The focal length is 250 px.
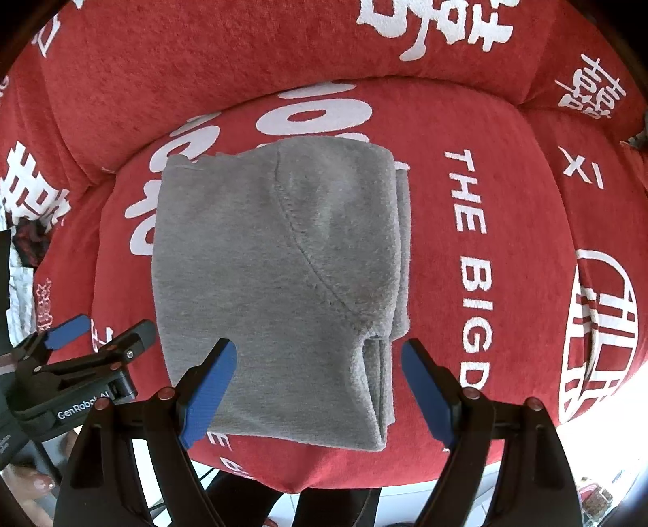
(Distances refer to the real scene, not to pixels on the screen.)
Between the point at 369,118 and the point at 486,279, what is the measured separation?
0.185 metres

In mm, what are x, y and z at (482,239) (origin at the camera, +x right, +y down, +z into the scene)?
(138, -29, 172)

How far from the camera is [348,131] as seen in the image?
0.212 m

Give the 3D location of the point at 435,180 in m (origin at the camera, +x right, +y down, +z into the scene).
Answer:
(0.103, -0.080, 0.185)

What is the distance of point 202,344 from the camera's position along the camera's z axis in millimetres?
172

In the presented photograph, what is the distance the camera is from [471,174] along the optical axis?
0.179 m

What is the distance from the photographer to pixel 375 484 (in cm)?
16.3

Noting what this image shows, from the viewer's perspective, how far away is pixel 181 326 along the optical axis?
0.176m

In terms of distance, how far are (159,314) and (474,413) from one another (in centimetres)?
21.9

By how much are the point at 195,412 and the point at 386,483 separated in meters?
0.197

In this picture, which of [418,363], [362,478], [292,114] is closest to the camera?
[418,363]

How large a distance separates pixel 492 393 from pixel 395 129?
0.830ft

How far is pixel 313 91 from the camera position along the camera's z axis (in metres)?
0.236

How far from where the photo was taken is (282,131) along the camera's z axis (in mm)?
230

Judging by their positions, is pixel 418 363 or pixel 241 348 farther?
pixel 241 348

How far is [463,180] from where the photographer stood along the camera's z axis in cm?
18.1

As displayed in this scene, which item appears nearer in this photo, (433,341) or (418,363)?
(418,363)
